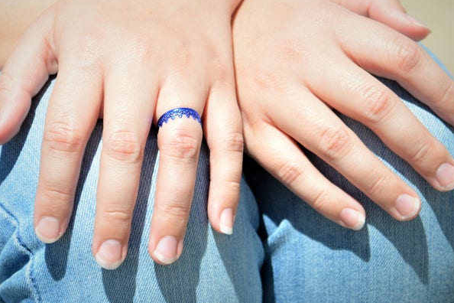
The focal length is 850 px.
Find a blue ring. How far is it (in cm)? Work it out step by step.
Location: (179, 115)
Endpoints: (158, 119), (198, 113)
Size in the image = √((198 - 158)² + (119 - 113)²) = 40 px
Actual size ≈ 1.8 cm
Depth = focal length · actual size / size in the image = 850 · 1.8 / 40 = 38.2 cm
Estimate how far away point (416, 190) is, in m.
0.394
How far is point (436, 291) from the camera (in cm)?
39.8
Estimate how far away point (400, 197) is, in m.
0.384
